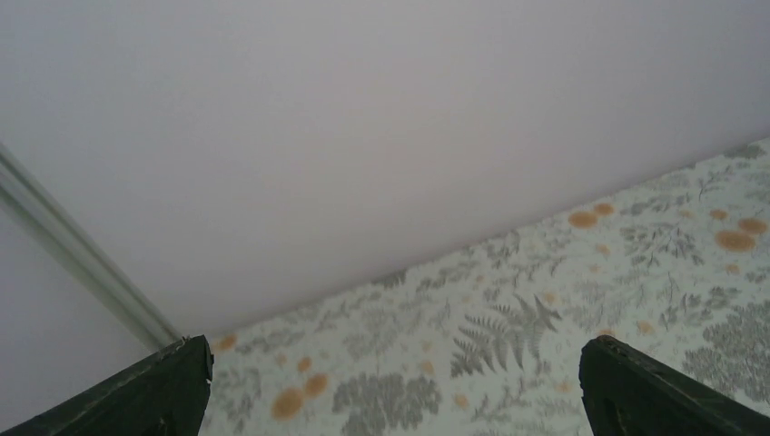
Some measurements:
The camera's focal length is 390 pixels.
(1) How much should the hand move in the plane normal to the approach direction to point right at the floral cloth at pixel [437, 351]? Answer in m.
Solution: Move the gripper 0.057 m right and 0.285 m down.
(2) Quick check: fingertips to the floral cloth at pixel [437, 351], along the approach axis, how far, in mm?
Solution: Looks like 300 mm.
